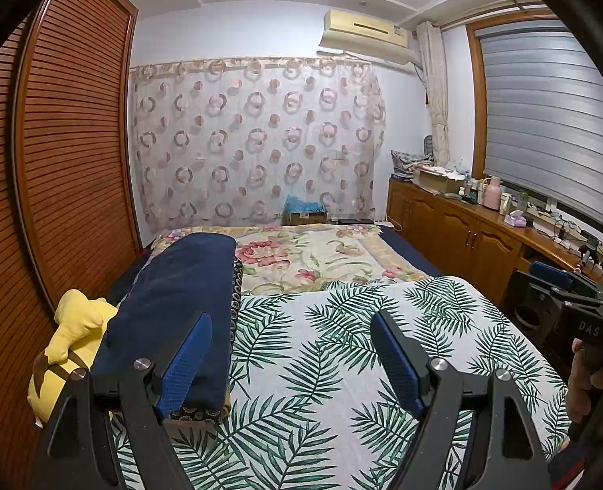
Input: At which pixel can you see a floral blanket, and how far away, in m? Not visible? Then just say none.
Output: (316, 258), 1.14 m
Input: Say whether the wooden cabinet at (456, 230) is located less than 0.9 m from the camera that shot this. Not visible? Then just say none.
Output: no
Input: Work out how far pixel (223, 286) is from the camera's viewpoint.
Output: The distance between the lens and pixel (223, 286) is 0.30 m.
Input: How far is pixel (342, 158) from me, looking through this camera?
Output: From the lens, pixel (342, 158) is about 2.06 m away.
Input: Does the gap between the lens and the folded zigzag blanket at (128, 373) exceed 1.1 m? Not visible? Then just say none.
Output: none
